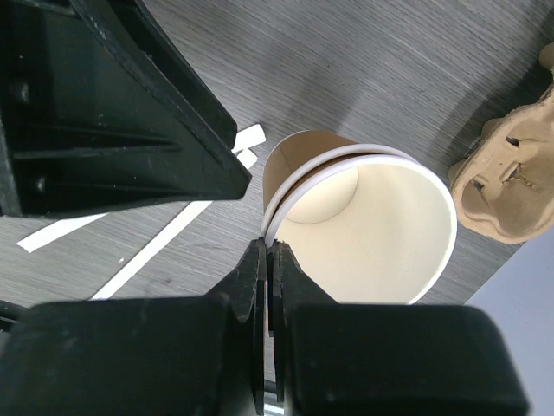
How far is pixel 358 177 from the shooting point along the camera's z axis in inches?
8.29

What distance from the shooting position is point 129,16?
125 millimetres

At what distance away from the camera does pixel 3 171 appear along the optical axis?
0.307 ft

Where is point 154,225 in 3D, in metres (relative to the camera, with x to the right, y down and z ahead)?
(-0.112, 0.016, 0.305)

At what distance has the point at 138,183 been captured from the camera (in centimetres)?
12.4

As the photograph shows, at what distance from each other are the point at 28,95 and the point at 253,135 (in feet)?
0.60

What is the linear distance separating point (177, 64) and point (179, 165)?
4.7cm

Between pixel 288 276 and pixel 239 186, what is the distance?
56mm

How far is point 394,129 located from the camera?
0.28 metres

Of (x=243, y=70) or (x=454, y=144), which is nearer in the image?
(x=243, y=70)

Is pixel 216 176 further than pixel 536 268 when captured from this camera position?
No

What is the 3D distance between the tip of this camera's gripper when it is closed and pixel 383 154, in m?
0.06

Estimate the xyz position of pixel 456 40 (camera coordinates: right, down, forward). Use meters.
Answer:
(0.134, -0.126, 0.252)

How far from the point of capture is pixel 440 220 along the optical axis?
15.5 centimetres

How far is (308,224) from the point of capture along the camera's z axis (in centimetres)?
21.5

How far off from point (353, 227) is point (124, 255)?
22.2 cm

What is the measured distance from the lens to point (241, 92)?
0.847 ft

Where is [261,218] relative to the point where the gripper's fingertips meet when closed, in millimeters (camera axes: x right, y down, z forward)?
(-12, -8, 161)

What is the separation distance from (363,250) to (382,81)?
0.467 feet

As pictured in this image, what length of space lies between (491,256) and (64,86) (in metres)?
0.39

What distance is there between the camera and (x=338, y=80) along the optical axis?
10.21 inches

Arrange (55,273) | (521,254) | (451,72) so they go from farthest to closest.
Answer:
1. (521,254)
2. (55,273)
3. (451,72)

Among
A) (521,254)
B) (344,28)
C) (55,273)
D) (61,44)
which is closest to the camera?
(61,44)

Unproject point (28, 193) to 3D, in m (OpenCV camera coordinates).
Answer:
(-0.077, -0.004, 0.103)

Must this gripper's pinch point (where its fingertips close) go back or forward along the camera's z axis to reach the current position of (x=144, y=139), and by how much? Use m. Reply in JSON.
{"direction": "back", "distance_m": 0.036}

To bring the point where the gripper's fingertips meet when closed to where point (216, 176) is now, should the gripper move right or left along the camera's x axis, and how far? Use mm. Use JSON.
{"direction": "left", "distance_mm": 21}
